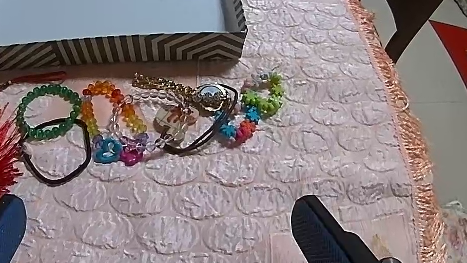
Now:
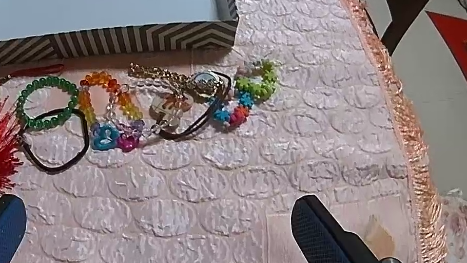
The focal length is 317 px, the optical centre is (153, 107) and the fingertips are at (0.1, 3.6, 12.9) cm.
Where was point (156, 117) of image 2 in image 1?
[161, 130]
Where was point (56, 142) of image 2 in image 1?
[57, 153]
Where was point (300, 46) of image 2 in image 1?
[308, 59]
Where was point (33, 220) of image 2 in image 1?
[32, 233]
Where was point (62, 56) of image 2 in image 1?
[64, 63]
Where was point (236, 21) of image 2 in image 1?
[244, 33]
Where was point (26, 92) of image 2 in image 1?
[27, 99]
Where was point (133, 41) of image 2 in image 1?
[138, 50]
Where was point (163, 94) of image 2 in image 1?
[168, 107]
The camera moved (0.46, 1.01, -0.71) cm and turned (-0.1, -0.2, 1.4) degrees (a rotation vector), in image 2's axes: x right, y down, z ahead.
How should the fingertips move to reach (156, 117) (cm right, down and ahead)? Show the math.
In image 1: (161, 130)
Lens distortion: small
Without the rotation = (161, 130) rotated by (0.1, 0.2, -1.4) degrees = (163, 129)
Shift in y = 129 - 117 = 12 px
Pixels from centre = 129 - 107 = 22 px
Depth = (focal length * move down - pixels from centre * move ahead) / shift = (317 * 1.01 - 22 * (-0.71)) / 12 = (320.17 - (-15.62)) / 12 = 335.79 / 12 = 28.0 cm
Right of the camera = (x - centre x) * depth / focal length = (156 - 153) * 28.0 / 317 = 0.3 cm
Down from the camera = (y - centre y) * depth / focal length = (117 - 107) * 28.0 / 317 = 0.9 cm
From the fingertips = (right, down, depth) - fingertips = (0.3, 0.9, 28.0) - (0.1, 3.6, 12.9) = (0.2, -2.7, 15.1) cm
Between the fingers? no
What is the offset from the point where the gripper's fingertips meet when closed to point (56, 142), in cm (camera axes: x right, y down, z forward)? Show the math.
In image 1: (57, 153)
Lens distortion: small
Without the rotation = (57, 153) rotated by (0.1, 0.2, -1.4) degrees = (59, 155)
Shift in y = 155 - 142 = 13 px
Pixels from centre = 155 - 107 = 48 px
Depth = (focal length * move down - pixels from centre * move ahead) / shift = (317 * 1.01 - 48 * (-0.71)) / 13 = (320.17 - (-34.08)) / 13 = 354.25 / 13 = 27.2 cm
Right of the camera: about -8.6 cm
Down from the camera: about 3.0 cm
From the fingertips = (right, down, depth) - fingertips = (-8.6, 3.0, 27.2) - (0.1, 3.6, 12.9) = (-8.7, -0.6, 14.3) cm
Between the fingers? no
